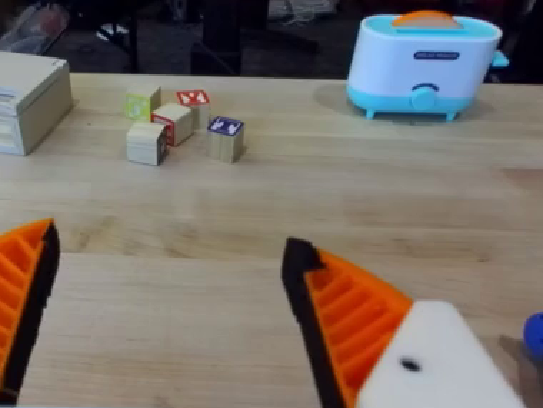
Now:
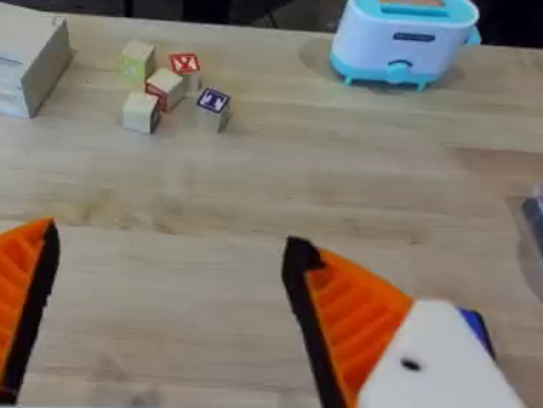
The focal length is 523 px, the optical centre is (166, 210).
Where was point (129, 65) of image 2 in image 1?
[133, 104]
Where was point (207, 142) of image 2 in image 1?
[221, 171]
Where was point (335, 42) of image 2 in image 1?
[350, 74]
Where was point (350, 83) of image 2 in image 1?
[373, 117]
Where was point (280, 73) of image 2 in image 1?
[295, 112]
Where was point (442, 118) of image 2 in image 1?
[481, 143]
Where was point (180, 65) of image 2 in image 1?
[188, 99]
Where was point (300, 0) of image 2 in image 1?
hidden
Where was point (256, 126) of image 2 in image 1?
[275, 156]
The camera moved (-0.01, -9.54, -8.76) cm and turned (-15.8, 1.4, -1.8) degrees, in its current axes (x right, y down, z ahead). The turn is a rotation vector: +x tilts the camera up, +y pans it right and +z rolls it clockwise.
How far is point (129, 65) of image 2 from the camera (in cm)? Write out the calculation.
Same point in image 1: (133, 104)
Lens distortion: small
Without the rotation = (133, 104) rotated by (15.8, -1.4, 1.8) degrees = (122, -61)
Shift in y = -61 − 65 = -126 px
Pixels from centre = -61 − 210 = -271 px
Depth = (focal length × move down − pixels from centre × move ahead) ÷ shift = (523 × (-9.54) − (-271) × (-8.76)) ÷ (-126) = (-4989.42 − 2373.96) ÷ (-126) = -7363.38 ÷ (-126) = 58.4 cm
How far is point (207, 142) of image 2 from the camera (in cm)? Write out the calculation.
Same point in image 1: (221, 171)
Lens distortion: small
Without the rotation = (221, 171) rotated by (15.8, -1.4, 1.8) degrees = (215, 21)
Shift in y = 21 − 142 = -121 px
Pixels from centre = 21 − 210 = -189 px
Depth = (focal length × move down − pixels from centre × move ahead) ÷ shift = (523 × (-9.54) − (-189) × (-8.76)) ÷ (-121) = (-4989.42 − 1655.64) ÷ (-121) = -6645.06 ÷ (-121) = 54.9 cm
